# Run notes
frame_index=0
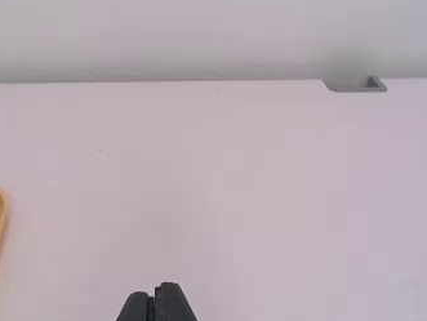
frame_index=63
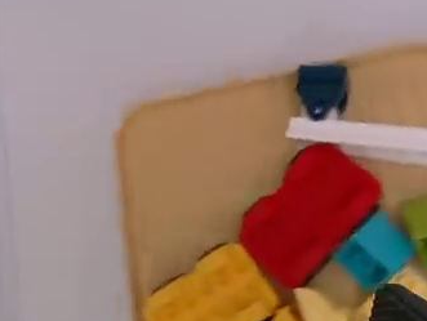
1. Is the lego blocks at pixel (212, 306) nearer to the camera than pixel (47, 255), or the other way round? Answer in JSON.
{"result": "lego blocks at pixel (212, 306)"}
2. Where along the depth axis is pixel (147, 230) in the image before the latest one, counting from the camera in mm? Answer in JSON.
{"result_mm": 373}
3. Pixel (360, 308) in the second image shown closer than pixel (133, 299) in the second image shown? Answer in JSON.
{"result": true}
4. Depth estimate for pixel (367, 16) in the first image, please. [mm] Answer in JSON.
{"result_mm": 581}
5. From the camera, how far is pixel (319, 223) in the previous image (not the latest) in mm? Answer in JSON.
{"result_mm": 395}
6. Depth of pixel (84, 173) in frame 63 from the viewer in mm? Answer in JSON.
{"result_mm": 447}
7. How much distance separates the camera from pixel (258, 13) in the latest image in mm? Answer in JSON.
{"result_mm": 405}
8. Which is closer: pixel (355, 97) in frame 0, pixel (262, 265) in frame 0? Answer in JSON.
{"result": "pixel (262, 265) in frame 0"}
